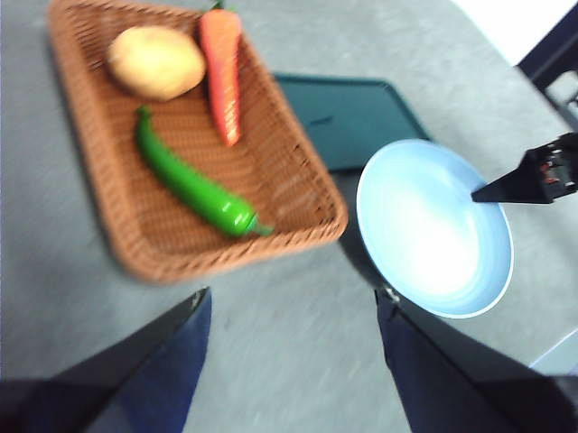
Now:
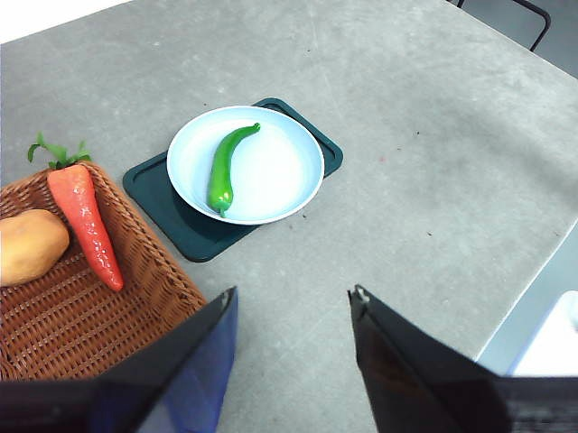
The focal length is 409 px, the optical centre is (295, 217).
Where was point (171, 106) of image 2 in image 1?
[301, 43]
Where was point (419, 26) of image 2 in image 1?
[510, 97]
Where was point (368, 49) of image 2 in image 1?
[468, 90]
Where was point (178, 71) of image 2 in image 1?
[314, 23]
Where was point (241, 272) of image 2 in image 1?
hidden
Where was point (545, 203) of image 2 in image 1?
out of view
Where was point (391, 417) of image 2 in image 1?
on the gripper
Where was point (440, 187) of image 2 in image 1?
[511, 217]
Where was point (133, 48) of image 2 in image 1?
out of view
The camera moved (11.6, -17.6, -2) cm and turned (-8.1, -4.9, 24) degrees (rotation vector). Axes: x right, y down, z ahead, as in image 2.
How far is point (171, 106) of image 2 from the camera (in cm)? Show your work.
In image 1: (301, 43)
Lens distortion: small
With the camera's turn undone = (301, 43) rotated by (8.1, 4.9, -24) degrees = (248, -21)
Shift in y = -21 - 106 = -127 px
Pixels from centre = -21 - 217 = -238 px
Depth = (focal length * move down - pixels from centre * move ahead) / shift = (409 * (-17.6) - (-238) * (-2)) / (-127) = (-7198.4 - 476) / (-127) = -7674.4 / (-127) = 60.4 cm
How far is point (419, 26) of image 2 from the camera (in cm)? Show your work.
In image 1: (510, 97)
Lens distortion: small
With the camera's turn undone = (510, 97) rotated by (8.1, 4.9, -24) degrees = (483, -71)
Shift in y = -71 - 26 = -97 px
Pixels from centre = -71 - 217 = -288 px
Depth = (focal length * move down - pixels from centre * move ahead) / shift = (409 * (-17.6) - (-288) * (-2)) / (-97) = (-7198.4 - 576) / (-97) = -7774.4 / (-97) = 80.1 cm
